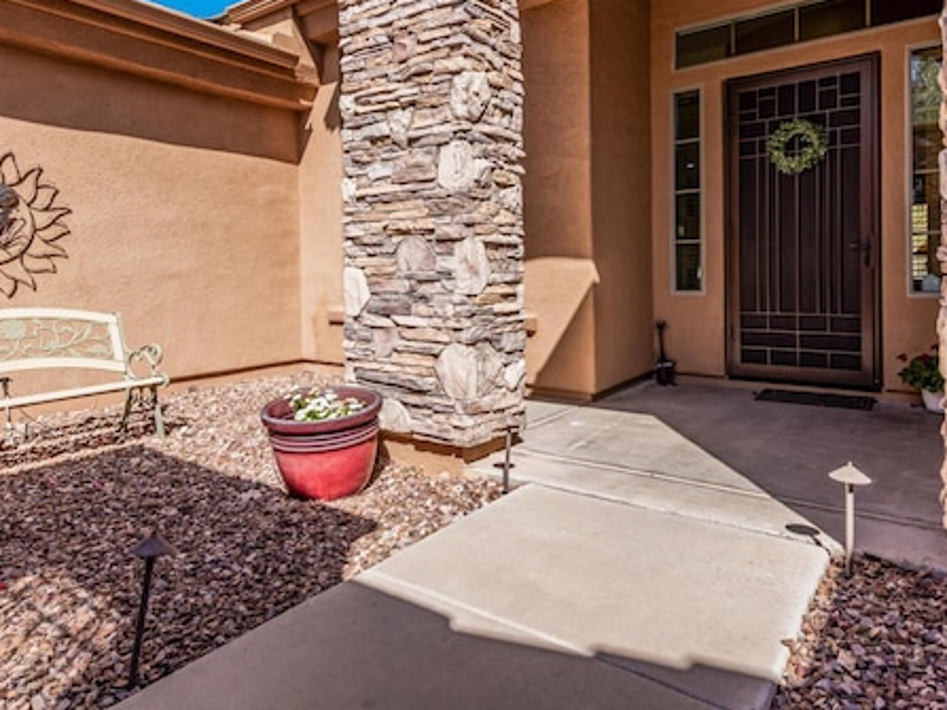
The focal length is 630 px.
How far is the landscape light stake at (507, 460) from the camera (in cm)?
308.2
